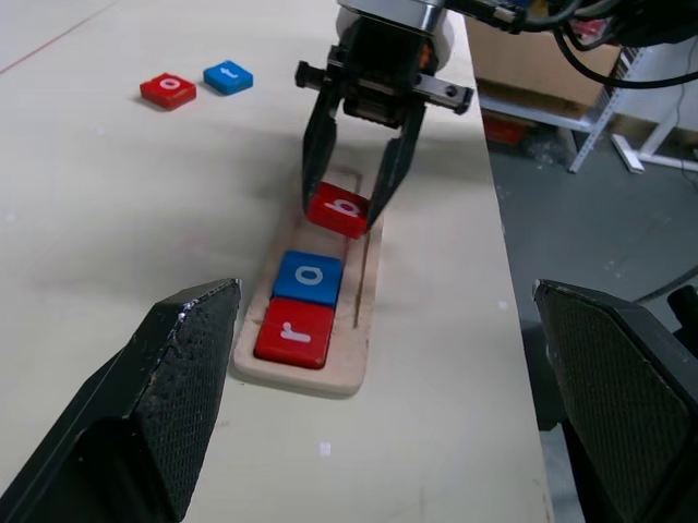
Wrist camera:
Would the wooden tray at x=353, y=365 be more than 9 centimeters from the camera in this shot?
Yes.
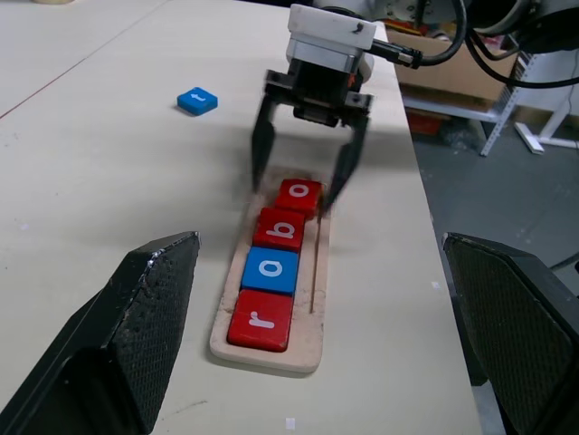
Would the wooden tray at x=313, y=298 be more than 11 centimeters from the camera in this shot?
Yes.
